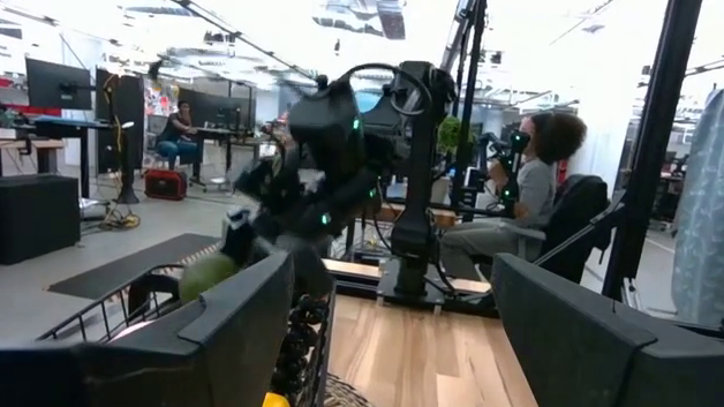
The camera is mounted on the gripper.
From the camera's viewpoint, the closer of the spot at (299, 57) and the person at (537, 168) is the person at (537, 168).
From the camera's viewpoint, the closer of the spot at (563, 394) and the spot at (195, 60) is the spot at (563, 394).
From the camera's viewpoint, the closer of the spot at (58, 135) and the spot at (55, 180) is the spot at (55, 180).
From the camera's viewpoint, the closer of the spot at (272, 339) and the spot at (325, 20) is the spot at (272, 339).
